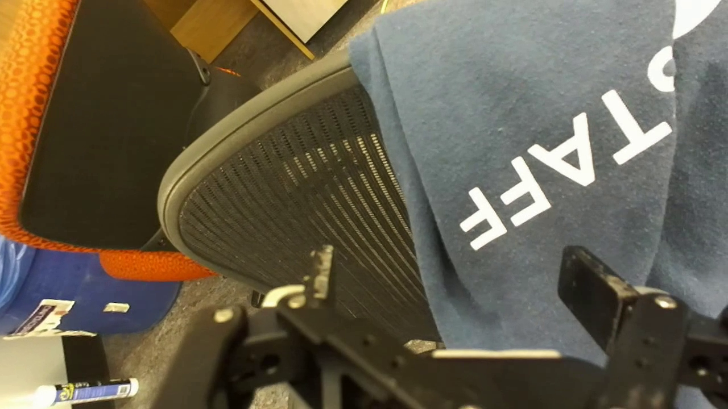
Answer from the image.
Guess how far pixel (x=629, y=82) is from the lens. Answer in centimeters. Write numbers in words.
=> Sixteen centimetres.
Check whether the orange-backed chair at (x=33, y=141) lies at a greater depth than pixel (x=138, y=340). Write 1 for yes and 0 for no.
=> 0
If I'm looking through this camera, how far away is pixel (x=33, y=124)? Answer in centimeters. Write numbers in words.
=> Fifty-four centimetres.
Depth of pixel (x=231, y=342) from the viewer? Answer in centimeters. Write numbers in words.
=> Ten centimetres.
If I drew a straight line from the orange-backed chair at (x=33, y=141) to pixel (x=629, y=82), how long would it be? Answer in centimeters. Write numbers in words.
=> Sixty-five centimetres.
